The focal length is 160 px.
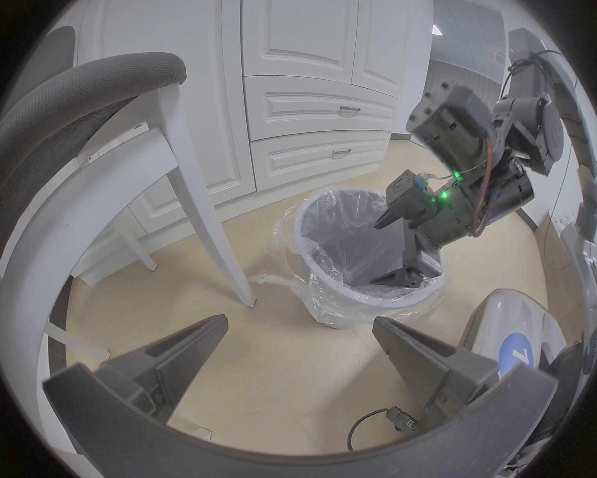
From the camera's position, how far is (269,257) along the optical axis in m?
0.476

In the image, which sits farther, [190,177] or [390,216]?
[390,216]

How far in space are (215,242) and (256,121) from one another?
0.390 metres

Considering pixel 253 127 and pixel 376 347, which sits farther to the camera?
pixel 253 127

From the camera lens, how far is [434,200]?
12.0cm

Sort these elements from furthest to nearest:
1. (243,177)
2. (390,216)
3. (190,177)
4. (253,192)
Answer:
(253,192)
(243,177)
(390,216)
(190,177)

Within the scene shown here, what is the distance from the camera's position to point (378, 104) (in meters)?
0.541

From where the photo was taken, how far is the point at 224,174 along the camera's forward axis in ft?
1.469

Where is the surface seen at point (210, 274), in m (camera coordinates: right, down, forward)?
(-0.254, 0.100, 0.428)

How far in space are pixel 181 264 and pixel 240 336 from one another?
0.302 metres

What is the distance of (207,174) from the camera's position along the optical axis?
0.418 meters

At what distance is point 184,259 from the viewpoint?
1.491 ft

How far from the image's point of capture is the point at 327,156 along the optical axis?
0.622 m

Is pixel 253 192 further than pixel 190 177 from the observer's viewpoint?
Yes

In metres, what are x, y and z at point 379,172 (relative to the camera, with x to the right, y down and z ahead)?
(0.509, -0.419, 0.902)

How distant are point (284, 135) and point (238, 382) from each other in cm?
67.1

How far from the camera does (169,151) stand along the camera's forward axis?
0.100 metres

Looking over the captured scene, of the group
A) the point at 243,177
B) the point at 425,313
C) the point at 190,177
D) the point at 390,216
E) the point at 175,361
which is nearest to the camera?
the point at 175,361

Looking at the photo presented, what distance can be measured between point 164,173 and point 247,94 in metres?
0.391

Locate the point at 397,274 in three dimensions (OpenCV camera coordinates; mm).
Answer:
(111, 40, 161)

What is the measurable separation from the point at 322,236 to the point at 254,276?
241 mm

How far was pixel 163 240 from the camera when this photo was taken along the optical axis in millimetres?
462

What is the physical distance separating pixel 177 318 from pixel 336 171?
82.6 centimetres
